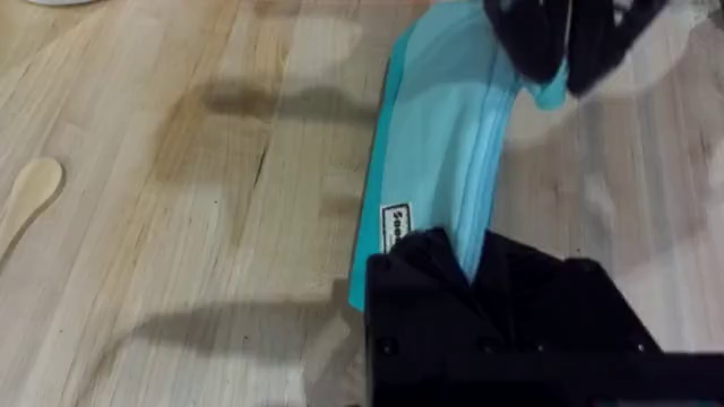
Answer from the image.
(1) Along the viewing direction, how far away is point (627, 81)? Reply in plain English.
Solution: 0.343 m or so.
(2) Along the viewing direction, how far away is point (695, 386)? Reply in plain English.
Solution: 0.100 m or so.
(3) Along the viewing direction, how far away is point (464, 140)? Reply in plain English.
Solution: 0.188 m or so.
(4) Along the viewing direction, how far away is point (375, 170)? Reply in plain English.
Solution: 0.268 m or so.
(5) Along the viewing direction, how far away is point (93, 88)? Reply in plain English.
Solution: 0.284 m or so.
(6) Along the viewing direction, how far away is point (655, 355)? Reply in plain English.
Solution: 0.107 m or so.
